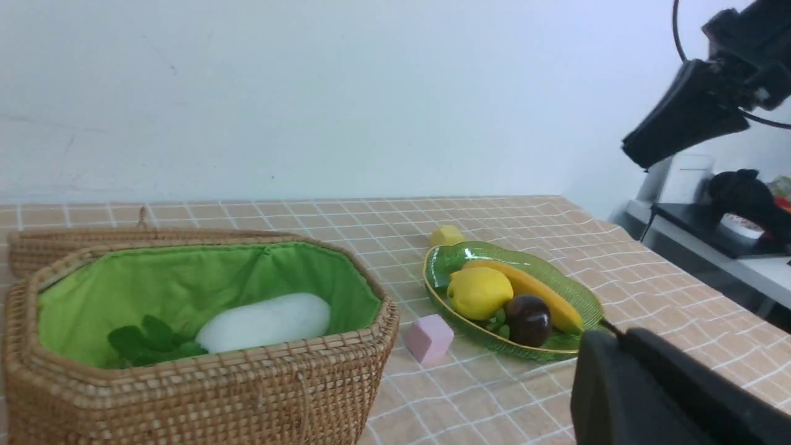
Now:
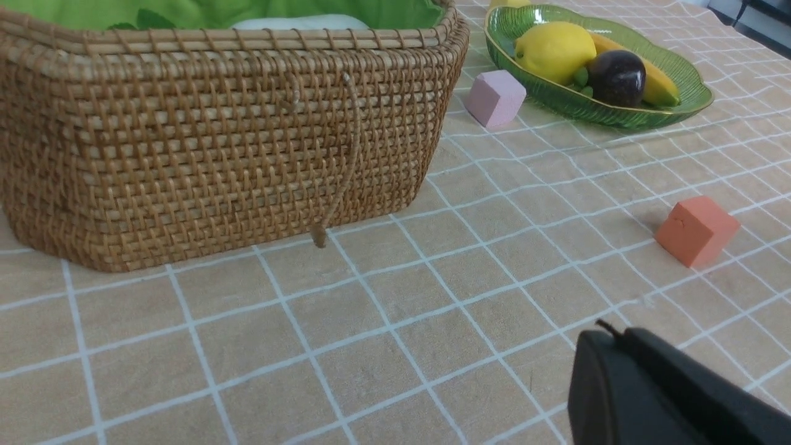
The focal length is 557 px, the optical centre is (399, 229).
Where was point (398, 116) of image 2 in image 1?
[340, 394]
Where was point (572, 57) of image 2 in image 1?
[492, 299]
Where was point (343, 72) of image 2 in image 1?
[298, 372]
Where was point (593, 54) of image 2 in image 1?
[510, 295]
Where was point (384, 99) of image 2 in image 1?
[329, 384]
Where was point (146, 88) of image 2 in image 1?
[148, 406]
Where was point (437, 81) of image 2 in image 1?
[371, 365]
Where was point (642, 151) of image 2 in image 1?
[553, 381]
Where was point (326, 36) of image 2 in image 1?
[287, 348]
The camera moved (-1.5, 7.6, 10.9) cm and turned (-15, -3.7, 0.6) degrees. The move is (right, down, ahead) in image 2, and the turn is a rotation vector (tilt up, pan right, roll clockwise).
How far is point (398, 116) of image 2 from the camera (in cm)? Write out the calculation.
In image 1: (340, 394)
Lens distortion: small
With the camera's turn undone = (340, 394) rotated by (15, 3.7, -0.6) degrees = (379, 244)
Parallax in y = 244 - 116 = 128 px
Pixels from centre = 244 - 229 = 15 px
Depth = (focal length × move down - pixels from centre × move ahead) / parallax = (557 × 7.6 - 15 × 10.9) / 128 = (4233.2 - 163.5) / 128 = 4069.7 / 128 = 31.8 cm
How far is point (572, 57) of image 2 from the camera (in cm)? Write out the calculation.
In image 1: (492, 299)
Lens distortion: small
With the camera's turn undone = (492, 299) rotated by (15, 3.7, -0.6) degrees = (530, 151)
Parallax in y = 151 - 57 = 94 px
Pixels from centre = 151 - 229 = -78 px
Depth = (focal length × move down - pixels from centre × move ahead) / parallax = (557 × 7.6 - (-78) × 10.9) / 94 = (4233.2 - (-850.2)) / 94 = 5083.4 / 94 = 54.1 cm
